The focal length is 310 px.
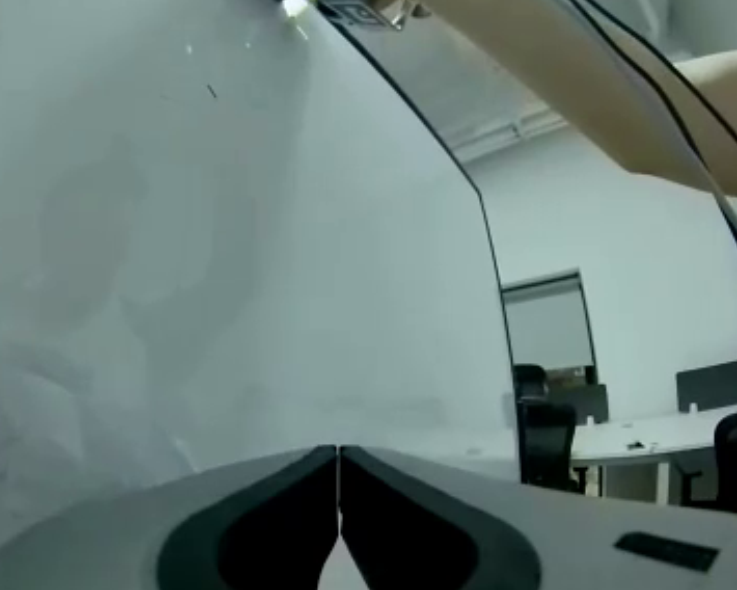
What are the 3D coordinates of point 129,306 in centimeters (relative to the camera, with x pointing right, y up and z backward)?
(-9.6, -0.4, -10.6)

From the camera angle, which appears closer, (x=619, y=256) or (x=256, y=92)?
(x=256, y=92)

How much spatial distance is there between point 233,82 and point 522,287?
2.496 meters

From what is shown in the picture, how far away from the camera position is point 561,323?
2.122 metres

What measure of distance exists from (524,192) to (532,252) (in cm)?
48.2

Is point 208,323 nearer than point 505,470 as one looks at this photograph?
Yes

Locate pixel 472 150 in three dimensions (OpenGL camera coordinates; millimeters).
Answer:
(817, 1115, -2271)

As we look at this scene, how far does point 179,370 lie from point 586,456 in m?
1.754

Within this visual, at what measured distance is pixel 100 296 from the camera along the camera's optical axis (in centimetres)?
9.6

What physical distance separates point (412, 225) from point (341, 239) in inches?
5.97

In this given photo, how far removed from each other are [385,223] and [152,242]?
0.226 meters

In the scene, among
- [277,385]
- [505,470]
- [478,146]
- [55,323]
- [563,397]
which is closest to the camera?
[55,323]

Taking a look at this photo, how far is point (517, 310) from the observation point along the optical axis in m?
2.325

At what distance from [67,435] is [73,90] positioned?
0.488ft

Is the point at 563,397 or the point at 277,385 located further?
the point at 563,397

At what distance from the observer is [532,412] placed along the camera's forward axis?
52.52 inches

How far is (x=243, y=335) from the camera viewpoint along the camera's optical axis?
150mm

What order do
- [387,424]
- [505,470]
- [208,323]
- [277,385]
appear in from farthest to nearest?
[505,470] > [387,424] > [277,385] > [208,323]

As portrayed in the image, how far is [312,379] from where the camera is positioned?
0.600ft

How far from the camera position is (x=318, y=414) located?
18.1 centimetres

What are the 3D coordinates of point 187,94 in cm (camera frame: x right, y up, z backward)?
(-10.2, 11.8, -14.6)

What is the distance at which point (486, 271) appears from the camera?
0.687 metres

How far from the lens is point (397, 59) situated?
220.0cm
